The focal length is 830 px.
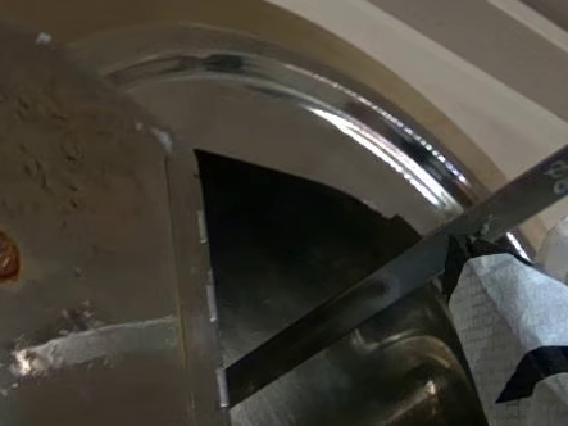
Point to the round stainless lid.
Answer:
[49,309]

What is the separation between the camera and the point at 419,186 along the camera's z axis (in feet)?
1.065

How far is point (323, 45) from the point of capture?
12.90 inches

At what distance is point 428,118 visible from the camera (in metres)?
0.344

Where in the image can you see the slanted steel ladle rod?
[546,184]

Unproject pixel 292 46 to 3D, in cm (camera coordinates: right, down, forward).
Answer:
(0.2, -5.9, 31.2)

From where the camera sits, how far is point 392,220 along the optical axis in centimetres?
31.1

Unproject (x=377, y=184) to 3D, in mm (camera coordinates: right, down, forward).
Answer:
(32, -10, 313)

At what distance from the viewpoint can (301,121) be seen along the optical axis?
30.5 cm

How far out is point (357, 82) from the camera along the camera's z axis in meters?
0.321

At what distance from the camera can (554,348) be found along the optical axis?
0.330 feet

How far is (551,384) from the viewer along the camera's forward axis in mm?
96
